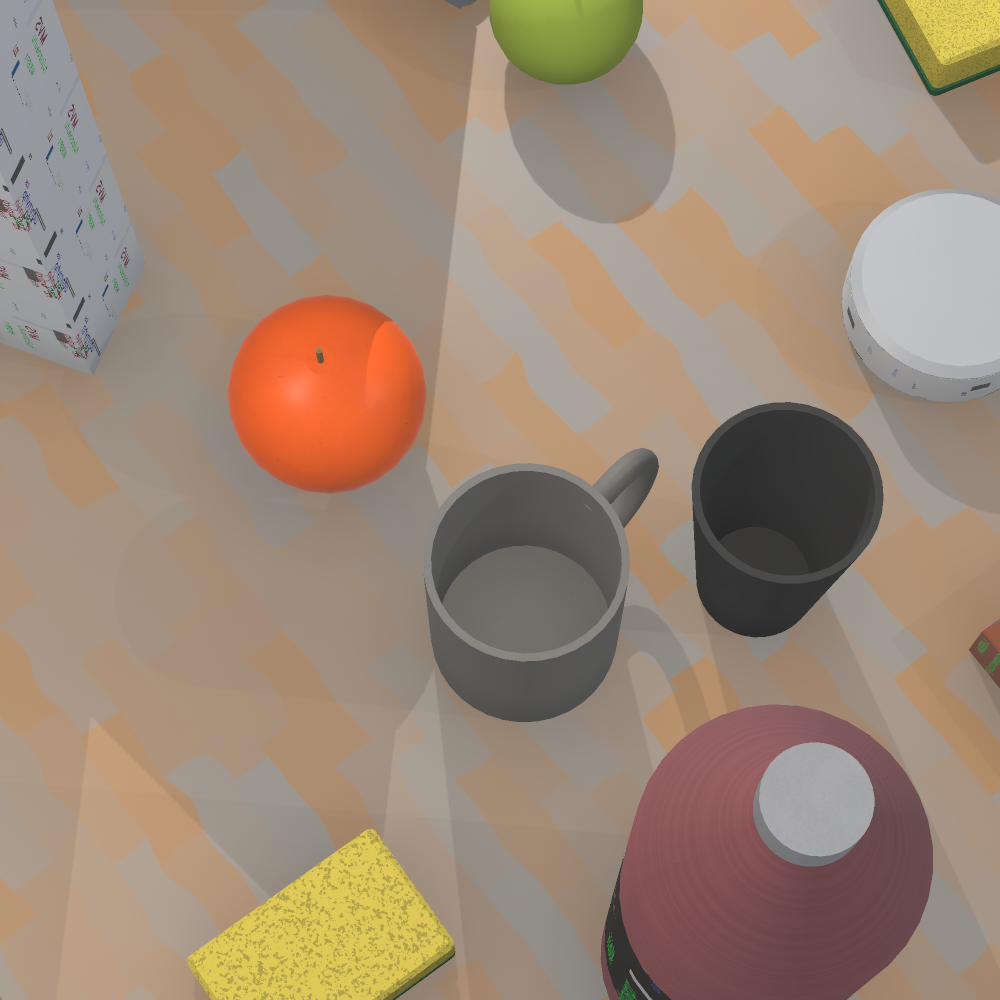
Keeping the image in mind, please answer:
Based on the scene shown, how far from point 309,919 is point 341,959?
0.064 feet

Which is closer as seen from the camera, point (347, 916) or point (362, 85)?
point (347, 916)

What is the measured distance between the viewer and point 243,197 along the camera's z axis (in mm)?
1004

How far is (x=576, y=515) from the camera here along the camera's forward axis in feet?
2.929

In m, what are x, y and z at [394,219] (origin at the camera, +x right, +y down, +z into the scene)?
(-0.045, -0.120, 1.001)

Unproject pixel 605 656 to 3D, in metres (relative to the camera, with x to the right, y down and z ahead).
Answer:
(0.041, 0.060, 0.895)

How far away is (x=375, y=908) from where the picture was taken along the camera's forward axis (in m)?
0.881

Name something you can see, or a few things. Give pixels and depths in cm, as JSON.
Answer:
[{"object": "sponge", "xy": [330, 935], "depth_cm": 87.8}, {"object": "bottle", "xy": [768, 864], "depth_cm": 62.7}]

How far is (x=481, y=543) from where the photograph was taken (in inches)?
36.69

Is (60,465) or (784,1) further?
(784,1)

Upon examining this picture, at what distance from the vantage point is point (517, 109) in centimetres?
101.7

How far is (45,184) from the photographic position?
0.844 meters

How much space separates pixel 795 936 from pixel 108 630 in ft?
1.276

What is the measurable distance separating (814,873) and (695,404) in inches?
14.84

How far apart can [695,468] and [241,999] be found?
0.260m

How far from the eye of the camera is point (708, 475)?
86.7 centimetres

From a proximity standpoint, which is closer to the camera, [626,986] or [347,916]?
[626,986]

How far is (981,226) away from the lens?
961mm
